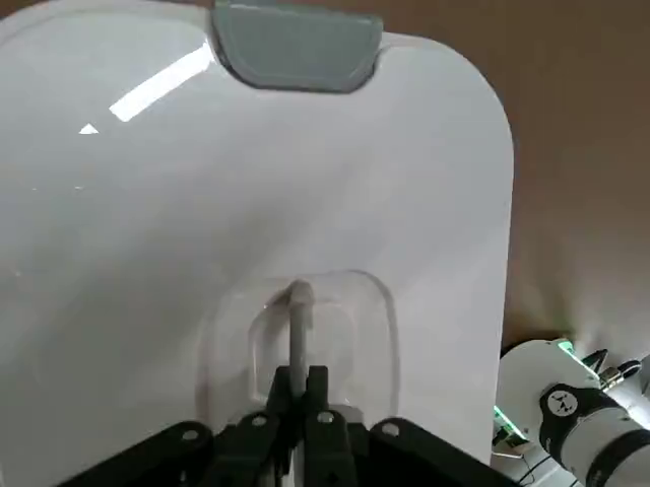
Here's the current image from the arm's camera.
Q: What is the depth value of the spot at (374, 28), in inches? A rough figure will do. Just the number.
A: 6
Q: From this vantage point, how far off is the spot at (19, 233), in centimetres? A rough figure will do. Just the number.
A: 12
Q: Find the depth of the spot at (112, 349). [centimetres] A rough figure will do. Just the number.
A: 15
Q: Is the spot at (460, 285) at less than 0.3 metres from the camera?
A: yes
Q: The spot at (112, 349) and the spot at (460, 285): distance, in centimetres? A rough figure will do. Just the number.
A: 15
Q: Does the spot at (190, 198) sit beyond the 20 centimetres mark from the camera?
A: no
